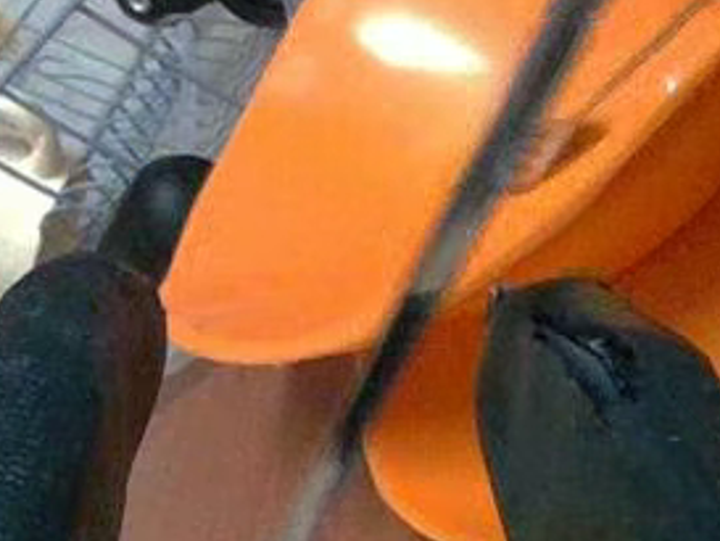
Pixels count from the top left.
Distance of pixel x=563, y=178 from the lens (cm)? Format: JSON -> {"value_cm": 16.8}
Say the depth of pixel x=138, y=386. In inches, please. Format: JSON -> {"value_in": 3.4}
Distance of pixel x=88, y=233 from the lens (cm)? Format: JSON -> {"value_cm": 49.8}
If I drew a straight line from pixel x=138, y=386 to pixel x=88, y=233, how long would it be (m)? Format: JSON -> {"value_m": 0.429}
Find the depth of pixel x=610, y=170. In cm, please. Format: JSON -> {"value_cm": 16.3}
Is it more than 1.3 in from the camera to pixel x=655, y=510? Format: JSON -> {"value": true}
